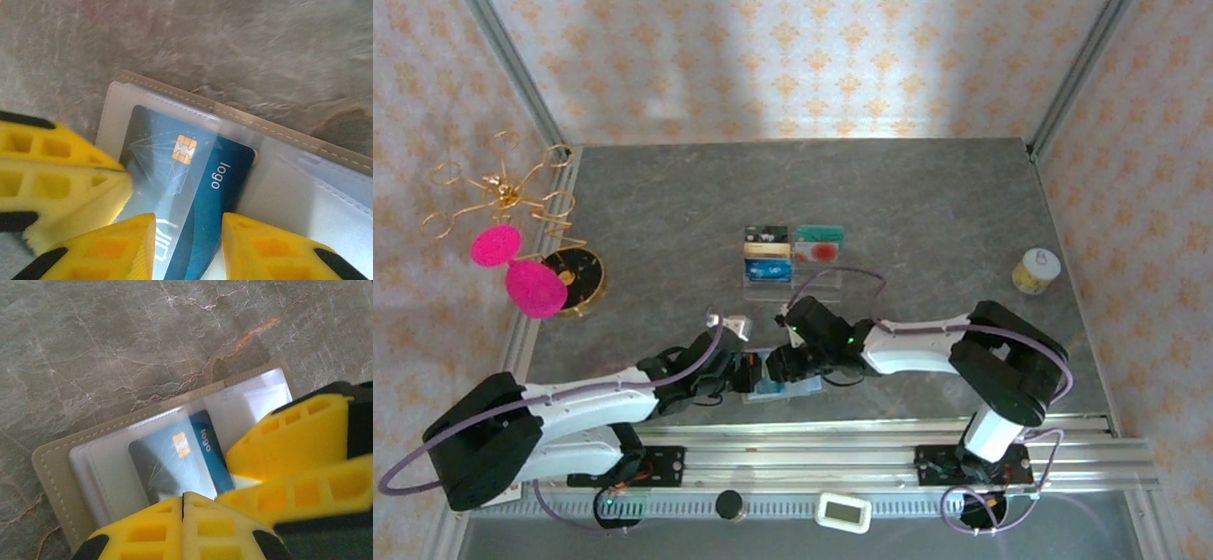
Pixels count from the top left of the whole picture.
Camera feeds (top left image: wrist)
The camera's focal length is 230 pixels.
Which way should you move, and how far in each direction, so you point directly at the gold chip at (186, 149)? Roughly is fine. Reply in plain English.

Slide 1 mm to the left and 27 mm up.

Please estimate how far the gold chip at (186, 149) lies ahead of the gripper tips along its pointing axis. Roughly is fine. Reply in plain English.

Roughly 15 mm ahead of the tips.

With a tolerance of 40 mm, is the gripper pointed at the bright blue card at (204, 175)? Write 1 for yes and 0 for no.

1

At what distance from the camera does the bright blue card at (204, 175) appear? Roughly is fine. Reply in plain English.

Approximately 92 mm.

